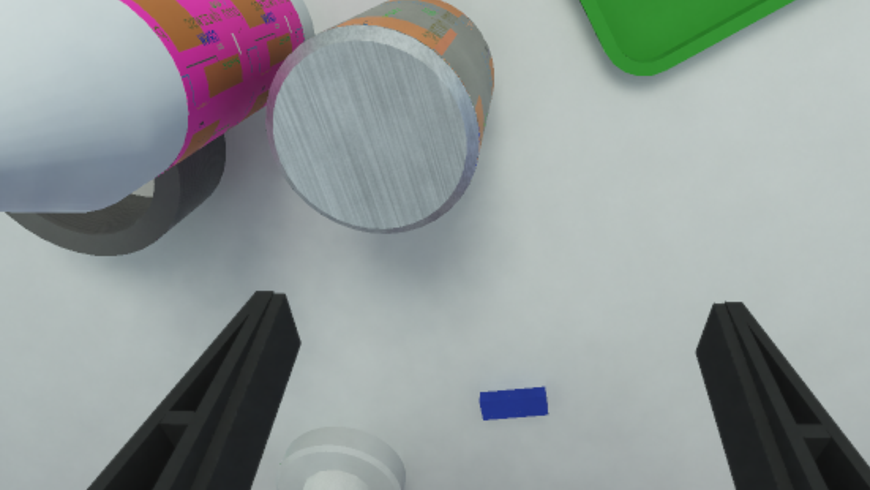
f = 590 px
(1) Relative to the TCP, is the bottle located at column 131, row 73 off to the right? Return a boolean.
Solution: False
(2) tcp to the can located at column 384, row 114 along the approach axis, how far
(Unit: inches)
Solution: 4.2 inches
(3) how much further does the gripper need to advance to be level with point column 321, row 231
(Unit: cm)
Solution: 19.2 centimeters
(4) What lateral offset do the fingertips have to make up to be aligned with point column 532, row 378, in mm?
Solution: Right: 18 millimeters
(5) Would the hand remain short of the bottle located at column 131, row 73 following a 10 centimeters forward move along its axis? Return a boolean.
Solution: False
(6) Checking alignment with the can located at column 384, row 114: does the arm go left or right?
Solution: Left
